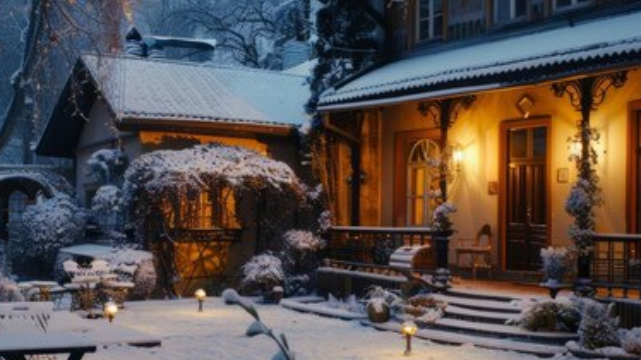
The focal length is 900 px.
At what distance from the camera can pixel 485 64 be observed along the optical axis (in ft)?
52.3

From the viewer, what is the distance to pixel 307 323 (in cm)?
1572

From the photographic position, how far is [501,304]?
1423cm

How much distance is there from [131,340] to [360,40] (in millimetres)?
13447

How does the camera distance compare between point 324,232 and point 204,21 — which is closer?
point 324,232

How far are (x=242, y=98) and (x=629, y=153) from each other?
34.3ft

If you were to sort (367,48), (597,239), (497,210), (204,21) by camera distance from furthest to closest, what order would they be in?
1. (204,21)
2. (367,48)
3. (497,210)
4. (597,239)

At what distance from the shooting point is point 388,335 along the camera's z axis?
14283 millimetres

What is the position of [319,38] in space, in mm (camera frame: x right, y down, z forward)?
(-33, -3224, 20677)

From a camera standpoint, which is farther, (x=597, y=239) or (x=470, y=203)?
(x=470, y=203)

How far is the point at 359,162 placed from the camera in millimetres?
20213

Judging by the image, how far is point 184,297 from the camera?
67.0 feet

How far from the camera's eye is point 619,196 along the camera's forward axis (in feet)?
50.3

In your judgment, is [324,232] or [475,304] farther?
[324,232]

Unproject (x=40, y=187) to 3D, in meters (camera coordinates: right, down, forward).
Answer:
(-9.91, 0.26, 31.03)

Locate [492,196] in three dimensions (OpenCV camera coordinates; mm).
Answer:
(3276, 319, 17474)

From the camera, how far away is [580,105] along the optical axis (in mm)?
15179

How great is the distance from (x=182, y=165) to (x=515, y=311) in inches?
318

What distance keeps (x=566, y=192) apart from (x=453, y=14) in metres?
4.87

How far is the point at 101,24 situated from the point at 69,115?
11524 millimetres

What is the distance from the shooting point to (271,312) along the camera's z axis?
1738 centimetres

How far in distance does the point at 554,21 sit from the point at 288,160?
311 inches

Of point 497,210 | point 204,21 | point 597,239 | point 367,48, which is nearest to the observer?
point 597,239
